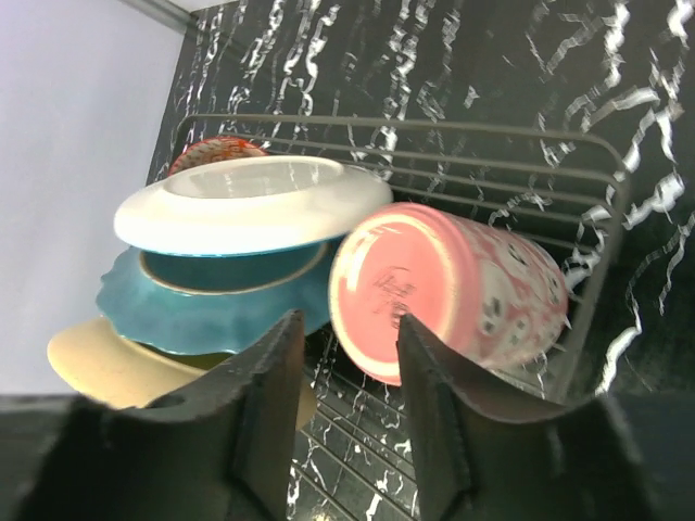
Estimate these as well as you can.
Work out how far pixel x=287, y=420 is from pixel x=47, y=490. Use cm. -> It's about 8.2 centimeters.
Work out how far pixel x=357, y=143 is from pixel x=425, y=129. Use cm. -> It's about 7.8 centimeters.
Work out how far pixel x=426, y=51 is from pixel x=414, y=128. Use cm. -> It's about 7.2 centimeters.
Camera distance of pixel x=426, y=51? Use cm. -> 38.0 centimeters, roughly.
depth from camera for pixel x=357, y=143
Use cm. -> Estimated at 42.2 centimeters.
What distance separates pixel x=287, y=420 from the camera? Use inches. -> About 4.3 inches from the camera.
